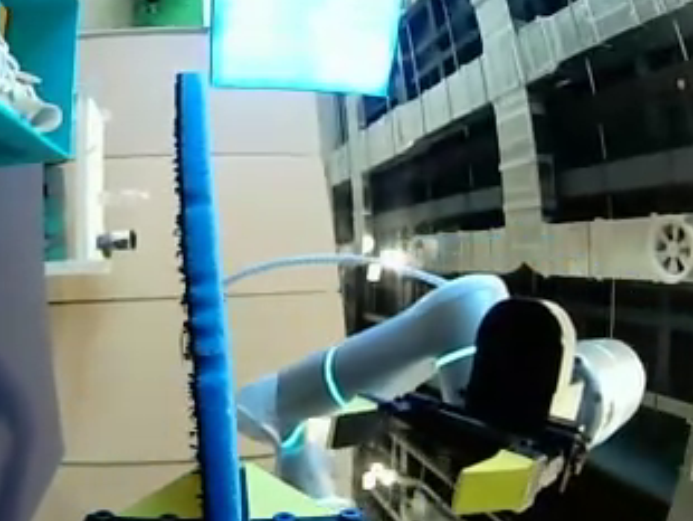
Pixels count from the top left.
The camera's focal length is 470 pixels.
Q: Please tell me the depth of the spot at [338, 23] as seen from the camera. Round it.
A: about 5ft
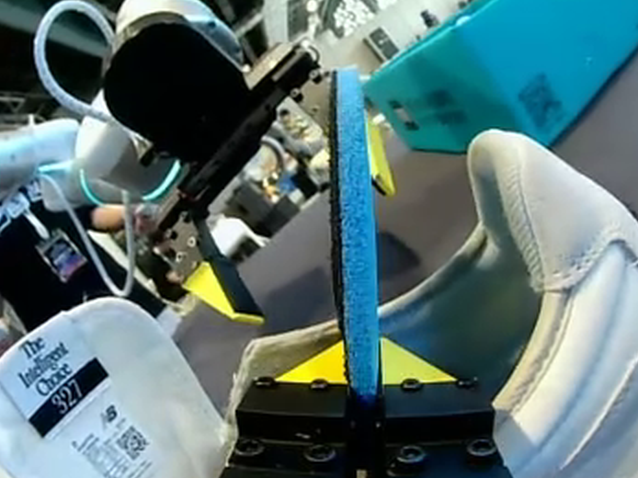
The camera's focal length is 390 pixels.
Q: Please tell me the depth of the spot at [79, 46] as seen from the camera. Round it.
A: about 16ft
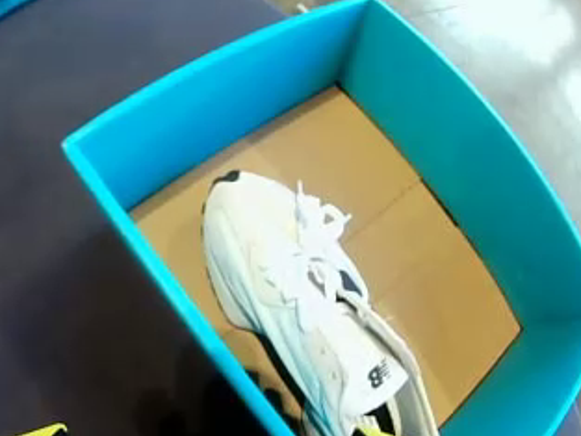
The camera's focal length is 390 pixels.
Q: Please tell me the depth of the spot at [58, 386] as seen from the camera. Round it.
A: about 1ft
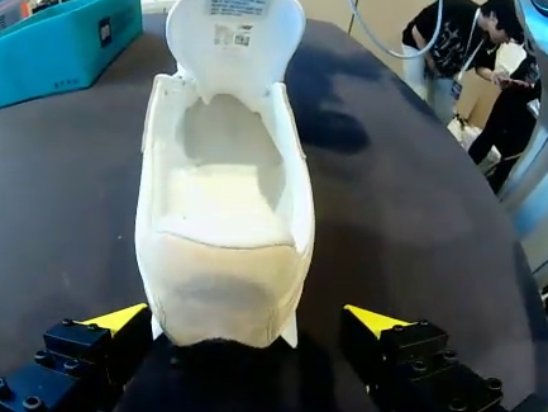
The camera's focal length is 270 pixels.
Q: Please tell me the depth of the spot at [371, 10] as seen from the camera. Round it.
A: about 5ft
